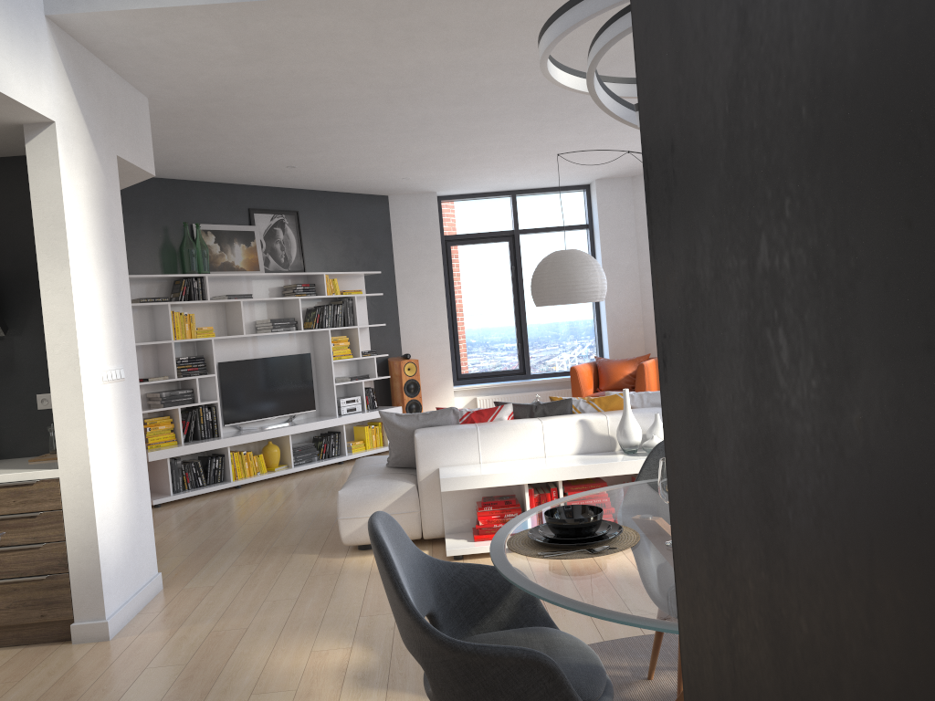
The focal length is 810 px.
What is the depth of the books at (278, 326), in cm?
839.0
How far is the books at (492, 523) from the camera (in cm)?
493.4
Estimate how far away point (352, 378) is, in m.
9.06
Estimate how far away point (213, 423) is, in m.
7.74
